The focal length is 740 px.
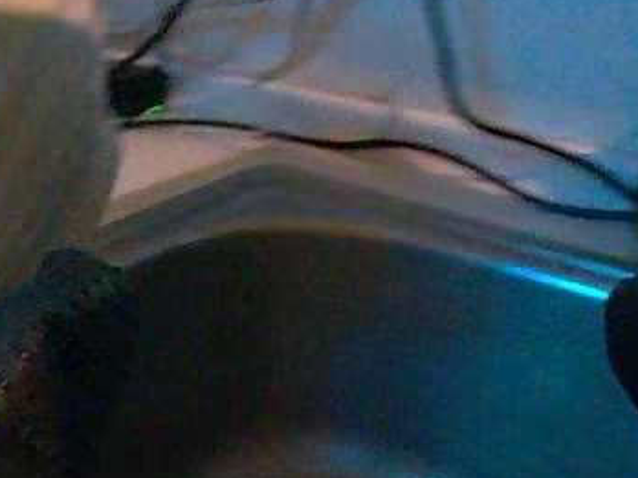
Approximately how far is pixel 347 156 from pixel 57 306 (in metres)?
0.46

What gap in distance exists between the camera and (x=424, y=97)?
50.4 cm

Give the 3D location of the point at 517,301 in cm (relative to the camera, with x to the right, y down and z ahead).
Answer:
(11.0, 3.4, 40.3)

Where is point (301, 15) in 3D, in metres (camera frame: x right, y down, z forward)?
(-0.013, -0.162, 0.527)

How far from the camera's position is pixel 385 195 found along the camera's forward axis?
0.47 metres

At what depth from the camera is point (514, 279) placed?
0.40 meters

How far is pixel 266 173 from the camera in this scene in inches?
19.74

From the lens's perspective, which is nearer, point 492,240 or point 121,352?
point 121,352

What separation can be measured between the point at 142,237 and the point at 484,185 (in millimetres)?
222

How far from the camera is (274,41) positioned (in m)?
0.55

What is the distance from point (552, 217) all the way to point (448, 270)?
0.257 ft

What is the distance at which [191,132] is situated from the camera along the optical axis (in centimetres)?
56.8

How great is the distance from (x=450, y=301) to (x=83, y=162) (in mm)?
281

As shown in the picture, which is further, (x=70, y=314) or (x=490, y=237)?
(x=490, y=237)

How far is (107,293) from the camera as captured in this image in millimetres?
87

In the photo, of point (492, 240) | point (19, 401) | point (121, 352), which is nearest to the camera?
point (19, 401)

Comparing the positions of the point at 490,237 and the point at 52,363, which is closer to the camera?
the point at 52,363

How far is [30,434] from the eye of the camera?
0.07 m

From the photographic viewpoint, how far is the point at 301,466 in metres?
0.48

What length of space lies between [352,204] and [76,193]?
0.29 meters

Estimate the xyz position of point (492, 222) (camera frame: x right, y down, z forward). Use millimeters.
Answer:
(104, -10, 438)

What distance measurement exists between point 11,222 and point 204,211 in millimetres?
294

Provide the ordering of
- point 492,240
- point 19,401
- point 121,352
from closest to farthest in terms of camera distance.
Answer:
1. point 19,401
2. point 121,352
3. point 492,240
